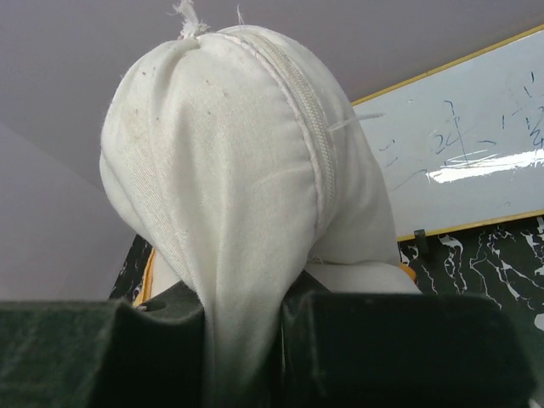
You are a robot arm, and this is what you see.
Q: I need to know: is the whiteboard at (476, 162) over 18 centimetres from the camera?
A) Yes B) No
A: A
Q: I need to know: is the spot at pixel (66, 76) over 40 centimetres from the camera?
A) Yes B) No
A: A
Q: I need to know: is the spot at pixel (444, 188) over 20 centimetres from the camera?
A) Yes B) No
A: A
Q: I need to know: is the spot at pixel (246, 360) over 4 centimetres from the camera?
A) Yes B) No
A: A
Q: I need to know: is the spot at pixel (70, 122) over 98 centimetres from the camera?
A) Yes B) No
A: B
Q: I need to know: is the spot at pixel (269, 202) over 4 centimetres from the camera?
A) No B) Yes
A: B
